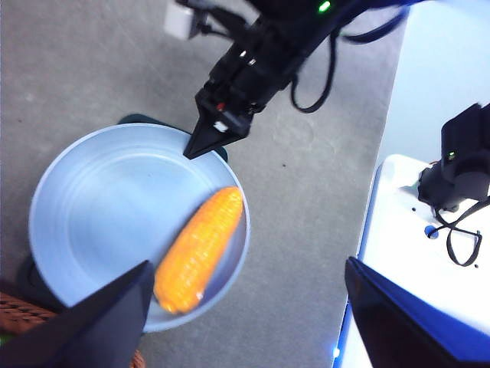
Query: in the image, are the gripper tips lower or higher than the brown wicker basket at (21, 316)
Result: Higher
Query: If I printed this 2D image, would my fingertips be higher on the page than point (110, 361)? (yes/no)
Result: Yes
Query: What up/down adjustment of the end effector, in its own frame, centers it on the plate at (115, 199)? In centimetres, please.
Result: Down 7.3 centimetres
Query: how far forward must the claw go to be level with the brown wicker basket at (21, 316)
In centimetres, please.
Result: Approx. 15.8 centimetres
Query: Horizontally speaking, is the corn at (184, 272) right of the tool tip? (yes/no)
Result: No
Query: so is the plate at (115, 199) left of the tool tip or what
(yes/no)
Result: Yes
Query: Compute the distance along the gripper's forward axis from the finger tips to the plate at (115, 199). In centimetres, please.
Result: Approx. 23.5 centimetres
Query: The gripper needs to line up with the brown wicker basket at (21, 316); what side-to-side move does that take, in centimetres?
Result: Left 21.7 centimetres
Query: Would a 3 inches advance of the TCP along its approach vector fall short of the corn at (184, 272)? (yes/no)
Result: Yes
